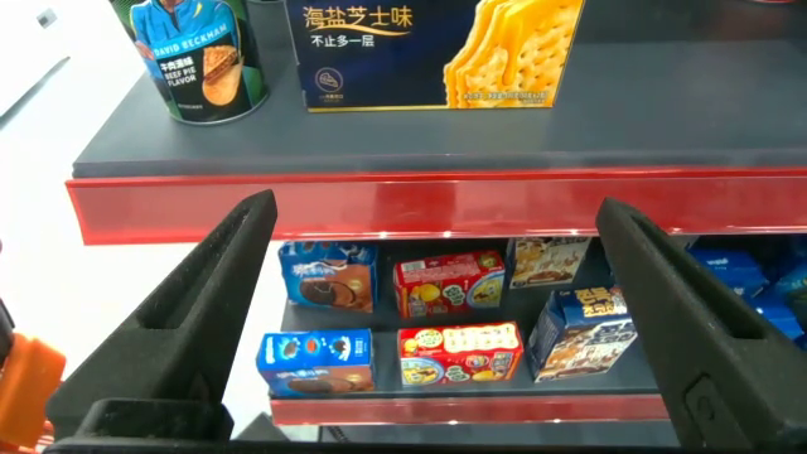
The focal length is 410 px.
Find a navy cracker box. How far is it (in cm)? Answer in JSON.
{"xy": [396, 54], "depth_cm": 25.7}
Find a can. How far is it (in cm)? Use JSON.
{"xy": [192, 37], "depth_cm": 23.7}
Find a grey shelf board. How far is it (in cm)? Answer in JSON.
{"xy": [682, 95], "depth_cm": 30.7}
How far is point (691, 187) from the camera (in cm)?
25.0
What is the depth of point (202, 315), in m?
0.083
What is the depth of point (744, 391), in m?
0.071
